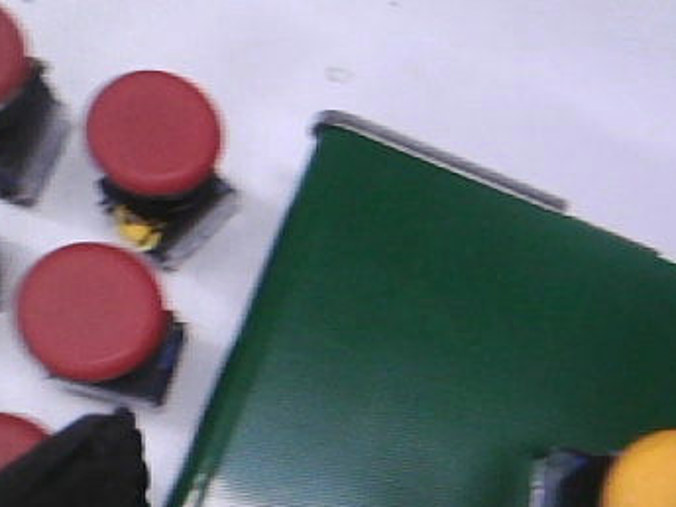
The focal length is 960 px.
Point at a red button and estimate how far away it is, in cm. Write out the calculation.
Position in the image: (156, 130)
Opposite edges: (87, 133), (221, 133)
Apparent size = 221 − 87 = 134 px
True size ≈ 3.6 cm
Depth = focal length × true size / apparent size = 960 × 3.6 / 134 = 25.8 cm
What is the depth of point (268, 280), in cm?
27.5
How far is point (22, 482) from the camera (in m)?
0.087
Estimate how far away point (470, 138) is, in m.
0.371
